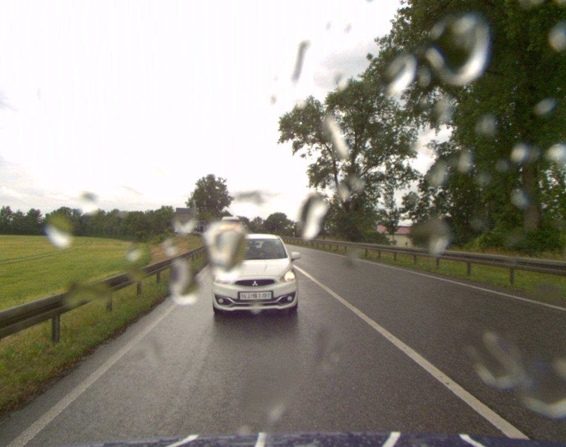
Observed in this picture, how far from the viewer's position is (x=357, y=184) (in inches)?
2211

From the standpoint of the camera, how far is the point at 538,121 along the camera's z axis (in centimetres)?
2550

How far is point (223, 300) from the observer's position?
6.82 metres

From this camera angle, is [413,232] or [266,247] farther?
[413,232]

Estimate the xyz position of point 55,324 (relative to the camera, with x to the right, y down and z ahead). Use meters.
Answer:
(-3.03, 1.35, 5.06)

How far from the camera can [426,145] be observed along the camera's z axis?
45187 millimetres

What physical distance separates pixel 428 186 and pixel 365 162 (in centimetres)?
937

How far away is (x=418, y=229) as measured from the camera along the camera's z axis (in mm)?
57591

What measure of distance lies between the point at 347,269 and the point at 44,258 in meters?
41.1

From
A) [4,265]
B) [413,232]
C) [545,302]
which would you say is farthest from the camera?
[413,232]

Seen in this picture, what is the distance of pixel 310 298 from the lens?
9646 millimetres

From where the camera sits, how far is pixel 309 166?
5481cm

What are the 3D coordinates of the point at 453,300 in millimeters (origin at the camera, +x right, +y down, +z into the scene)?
(3858, 1761, 9044)

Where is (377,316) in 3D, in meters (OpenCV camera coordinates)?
(1.80, 1.77, 7.53)

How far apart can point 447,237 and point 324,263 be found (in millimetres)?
39245

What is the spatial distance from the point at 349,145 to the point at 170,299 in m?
52.4

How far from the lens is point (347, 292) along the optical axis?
33.7 ft

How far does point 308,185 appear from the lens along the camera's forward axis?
53851mm

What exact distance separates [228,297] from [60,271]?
28.6 m

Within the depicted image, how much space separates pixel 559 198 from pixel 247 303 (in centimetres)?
1722

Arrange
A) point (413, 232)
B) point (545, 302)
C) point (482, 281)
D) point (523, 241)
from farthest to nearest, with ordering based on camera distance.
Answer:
1. point (413, 232)
2. point (523, 241)
3. point (482, 281)
4. point (545, 302)

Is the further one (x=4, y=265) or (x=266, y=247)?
(x=4, y=265)

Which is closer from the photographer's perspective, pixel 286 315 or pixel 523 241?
pixel 286 315
